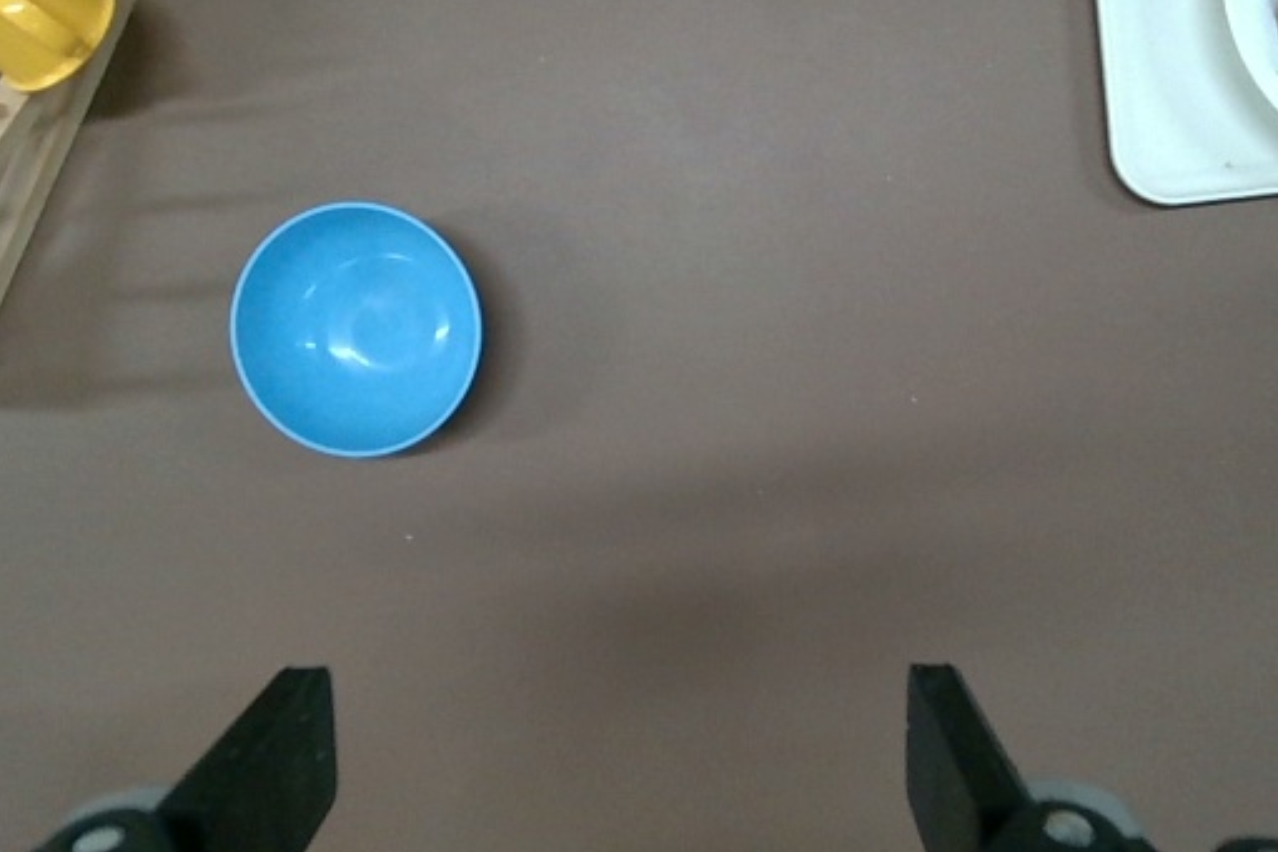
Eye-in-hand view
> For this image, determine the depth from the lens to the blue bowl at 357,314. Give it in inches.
21.6 in
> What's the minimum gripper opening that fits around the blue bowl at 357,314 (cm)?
13.0 cm
